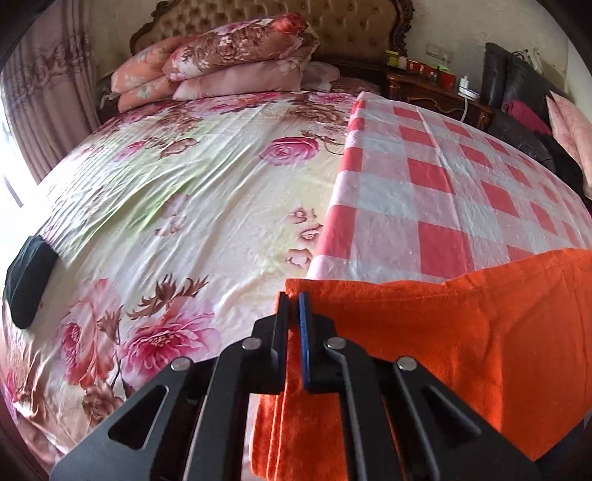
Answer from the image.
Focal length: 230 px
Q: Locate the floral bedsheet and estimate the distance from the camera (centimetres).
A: (185, 192), 39.5 cm
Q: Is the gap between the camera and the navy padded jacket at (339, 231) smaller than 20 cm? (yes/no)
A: There isn't a navy padded jacket in this view.
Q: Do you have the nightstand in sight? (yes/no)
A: yes
